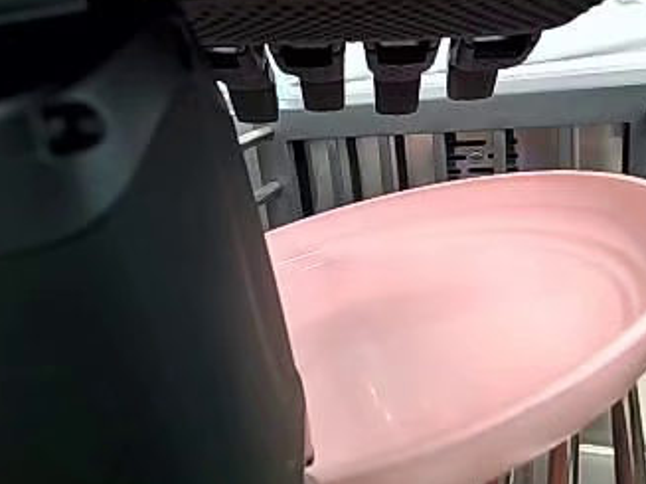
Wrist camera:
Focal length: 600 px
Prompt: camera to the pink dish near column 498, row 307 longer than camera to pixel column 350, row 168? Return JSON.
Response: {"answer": false}

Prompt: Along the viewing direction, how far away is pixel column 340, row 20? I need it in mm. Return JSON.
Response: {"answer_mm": 72}

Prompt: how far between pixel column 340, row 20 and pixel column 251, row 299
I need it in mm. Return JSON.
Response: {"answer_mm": 35}

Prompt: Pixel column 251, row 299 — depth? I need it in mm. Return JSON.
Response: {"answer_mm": 69}

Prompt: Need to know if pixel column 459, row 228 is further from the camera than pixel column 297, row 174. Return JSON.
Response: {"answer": false}

